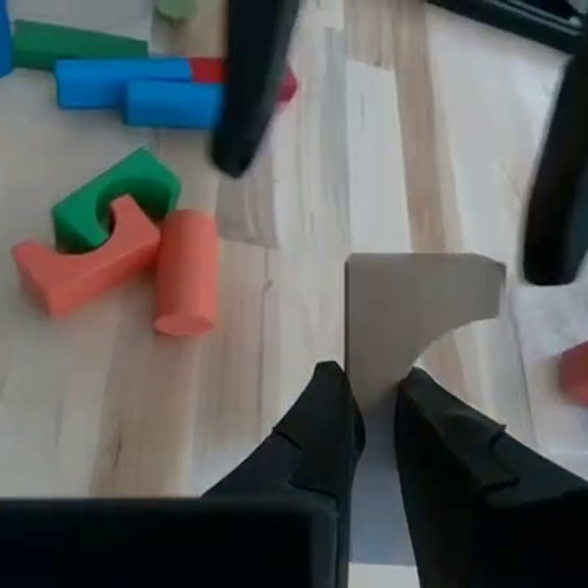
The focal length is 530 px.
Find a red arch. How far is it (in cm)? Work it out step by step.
Location: (85, 262)
Edges: (27, 287), (154, 223)
Apparent size = √((154 − 27)² + (287 − 223)²) = 142 px
Actual size ≈ 6.5 cm
Distance = focal length × actual size ÷ apparent size = 530 × 6.5 ÷ 142 = 24.3 cm
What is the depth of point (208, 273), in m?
0.270
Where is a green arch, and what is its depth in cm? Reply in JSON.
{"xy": [118, 193], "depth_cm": 27.2}
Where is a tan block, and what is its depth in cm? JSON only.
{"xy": [420, 302], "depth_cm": 10.5}
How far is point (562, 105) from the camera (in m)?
0.104
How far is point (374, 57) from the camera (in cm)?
42.7
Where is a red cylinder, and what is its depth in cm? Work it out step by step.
Location: (188, 271)
Edges: (186, 209), (186, 335)
Apparent size = 335 − 209 = 126 px
Actual size ≈ 6.6 cm
Distance = focal length × actual size ÷ apparent size = 530 × 6.6 ÷ 126 = 27.8 cm
